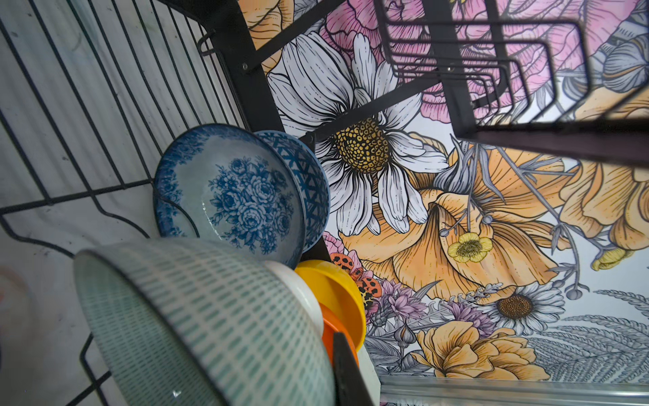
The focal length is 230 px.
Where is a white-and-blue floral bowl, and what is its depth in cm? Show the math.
Position in the image: (298, 157)
Edges: (281, 132), (323, 231)
Apparent size = sqrt((323 - 281)^2 + (231 - 132)^2) = 108 px
True size ≈ 9.2 cm
Depth = focal length * true size / apparent size = 230 * 9.2 / 108 = 19.6 cm
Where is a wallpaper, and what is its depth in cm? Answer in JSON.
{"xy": [490, 244], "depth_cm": 38.1}
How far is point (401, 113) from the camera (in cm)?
33.8
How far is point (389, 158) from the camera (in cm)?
36.9
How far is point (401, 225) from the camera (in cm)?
41.2
